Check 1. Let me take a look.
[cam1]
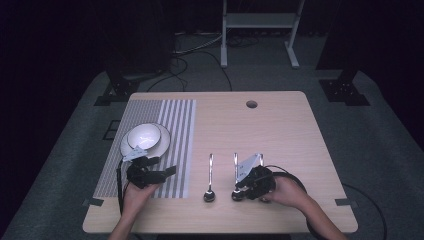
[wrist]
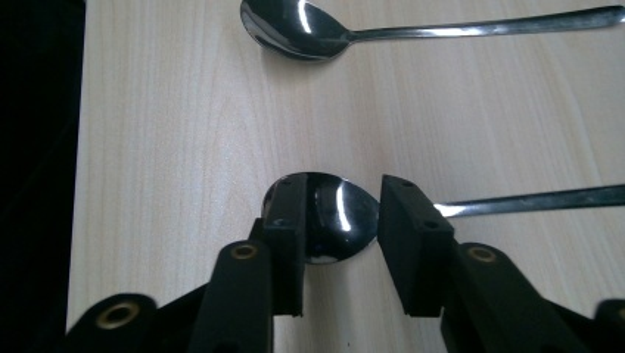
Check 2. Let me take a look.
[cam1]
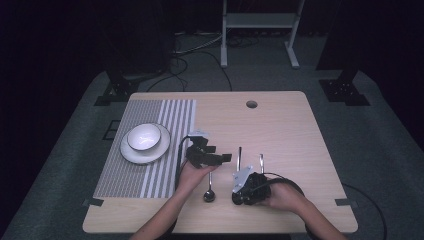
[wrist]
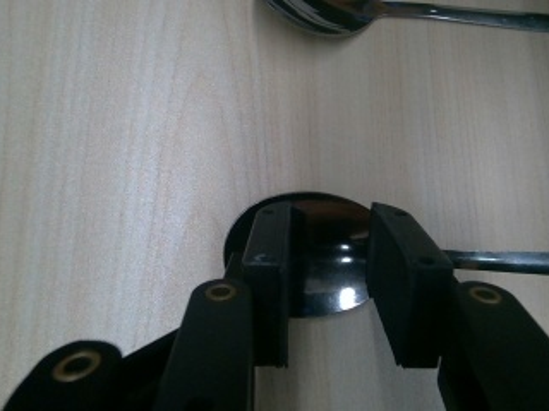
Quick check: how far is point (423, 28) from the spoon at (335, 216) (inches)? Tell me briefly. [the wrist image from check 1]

approx 4 in

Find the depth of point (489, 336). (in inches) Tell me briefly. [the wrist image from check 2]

Estimated at 2 in.

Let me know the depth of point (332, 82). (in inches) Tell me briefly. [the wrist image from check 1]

Depth: 6 in.

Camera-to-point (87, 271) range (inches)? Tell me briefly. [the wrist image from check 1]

It's 5 in away.

